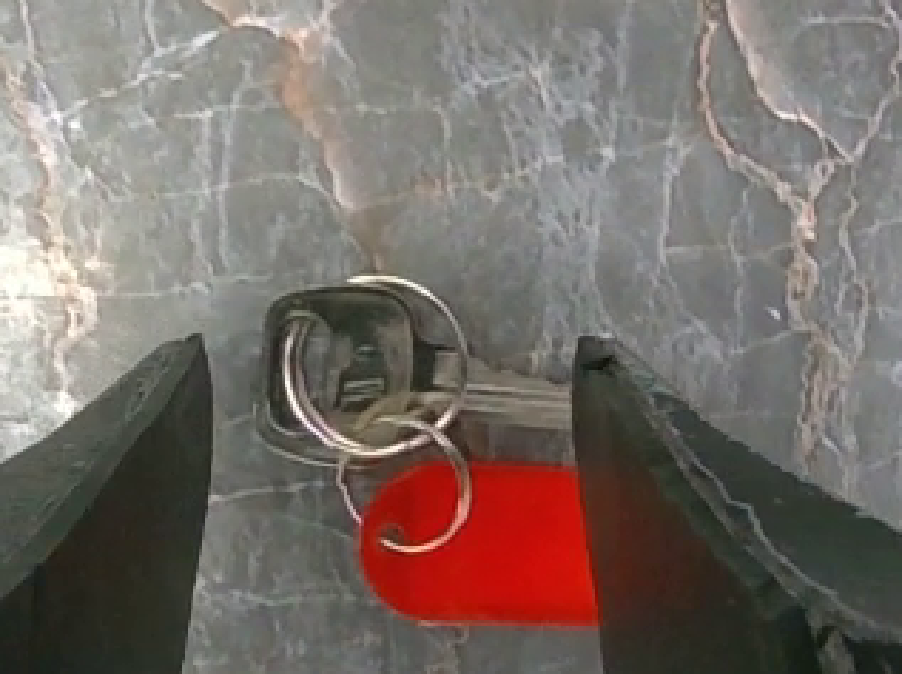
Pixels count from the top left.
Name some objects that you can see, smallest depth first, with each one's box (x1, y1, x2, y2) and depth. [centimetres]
- silver metal key: [427, 350, 572, 432]; 16.1 cm
- red plastic tag: [359, 461, 598, 628]; 16.1 cm

